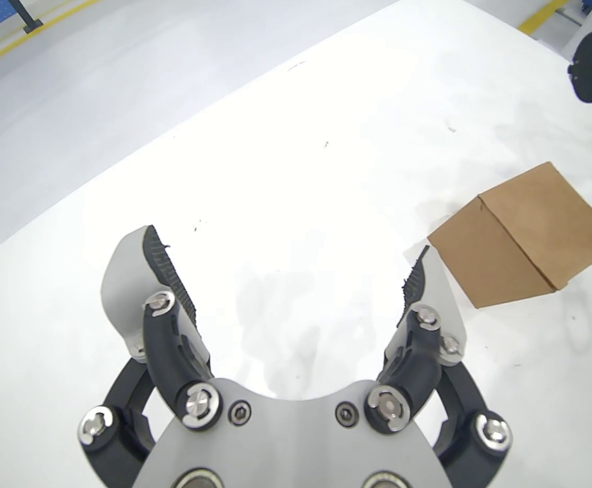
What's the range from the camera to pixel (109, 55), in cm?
About 129.9 cm.

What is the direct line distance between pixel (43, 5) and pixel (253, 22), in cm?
About 150.4 cm.

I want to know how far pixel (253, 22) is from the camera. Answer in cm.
About 142.5 cm.

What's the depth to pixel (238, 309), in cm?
About 23.0 cm.

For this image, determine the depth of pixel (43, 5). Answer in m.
About 1.419 m.

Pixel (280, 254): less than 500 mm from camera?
Yes.

